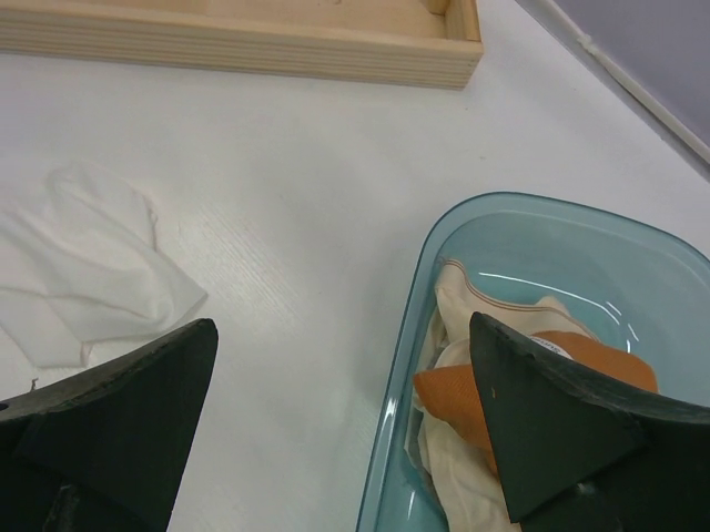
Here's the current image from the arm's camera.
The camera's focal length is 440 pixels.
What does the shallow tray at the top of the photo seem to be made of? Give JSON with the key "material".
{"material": "wood"}
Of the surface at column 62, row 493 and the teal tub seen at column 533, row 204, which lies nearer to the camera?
It looks like the surface at column 62, row 493 is nearer.
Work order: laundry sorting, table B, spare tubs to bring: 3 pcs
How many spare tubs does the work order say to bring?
3 pcs
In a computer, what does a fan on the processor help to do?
Keep it cool
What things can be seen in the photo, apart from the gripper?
A wooden tray, white cloth, and a tub of fabric items
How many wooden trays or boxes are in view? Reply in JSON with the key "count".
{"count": 1}
